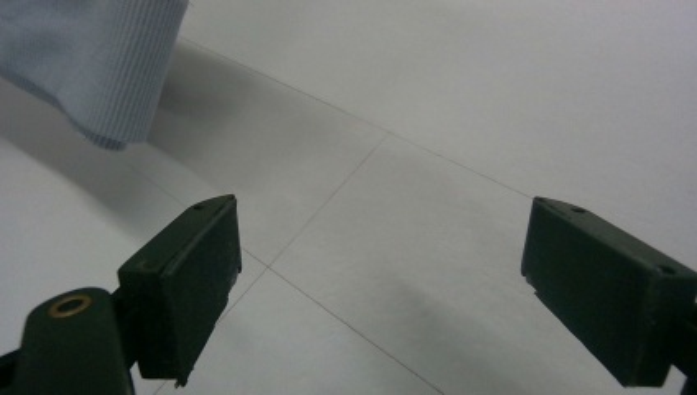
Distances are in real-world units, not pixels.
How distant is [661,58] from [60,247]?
0.345 metres

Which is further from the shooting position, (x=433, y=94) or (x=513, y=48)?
(x=513, y=48)

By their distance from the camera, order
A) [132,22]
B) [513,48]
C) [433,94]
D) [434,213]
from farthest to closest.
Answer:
[513,48] > [433,94] > [434,213] > [132,22]

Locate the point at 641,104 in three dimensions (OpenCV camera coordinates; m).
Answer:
(0.163, -0.051, 0.196)

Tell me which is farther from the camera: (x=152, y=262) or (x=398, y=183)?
(x=398, y=183)

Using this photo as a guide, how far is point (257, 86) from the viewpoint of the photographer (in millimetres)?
216

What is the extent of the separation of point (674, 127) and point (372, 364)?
0.197 meters

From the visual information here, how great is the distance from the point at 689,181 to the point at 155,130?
10.57 inches

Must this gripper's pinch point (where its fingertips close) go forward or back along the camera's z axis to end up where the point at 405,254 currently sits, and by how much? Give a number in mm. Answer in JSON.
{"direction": "forward", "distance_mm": 36}

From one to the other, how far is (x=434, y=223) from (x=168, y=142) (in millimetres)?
145

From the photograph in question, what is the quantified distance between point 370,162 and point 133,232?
0.372 feet

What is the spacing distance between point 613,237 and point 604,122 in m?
0.152

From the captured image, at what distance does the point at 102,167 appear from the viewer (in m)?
0.181

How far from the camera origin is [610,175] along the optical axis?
16.8cm

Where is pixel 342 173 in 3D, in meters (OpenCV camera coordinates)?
(-0.002, -0.011, 0.173)

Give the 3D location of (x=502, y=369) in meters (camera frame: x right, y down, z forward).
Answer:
(0.052, 0.058, 0.120)

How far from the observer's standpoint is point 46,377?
0.047m

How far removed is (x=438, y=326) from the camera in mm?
130

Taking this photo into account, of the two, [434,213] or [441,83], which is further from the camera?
[441,83]

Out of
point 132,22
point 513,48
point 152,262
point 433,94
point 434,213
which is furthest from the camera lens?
point 513,48

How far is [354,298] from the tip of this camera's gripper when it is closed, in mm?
42

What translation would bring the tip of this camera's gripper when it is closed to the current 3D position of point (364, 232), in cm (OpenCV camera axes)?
(-0.2, 0.9, 4.2)

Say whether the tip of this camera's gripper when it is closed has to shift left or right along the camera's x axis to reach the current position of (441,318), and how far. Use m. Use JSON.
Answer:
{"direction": "right", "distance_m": 0.026}

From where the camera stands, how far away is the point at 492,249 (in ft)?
0.483

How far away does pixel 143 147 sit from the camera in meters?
0.190

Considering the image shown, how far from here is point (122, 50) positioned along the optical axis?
0.131 meters

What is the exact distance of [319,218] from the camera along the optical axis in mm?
160
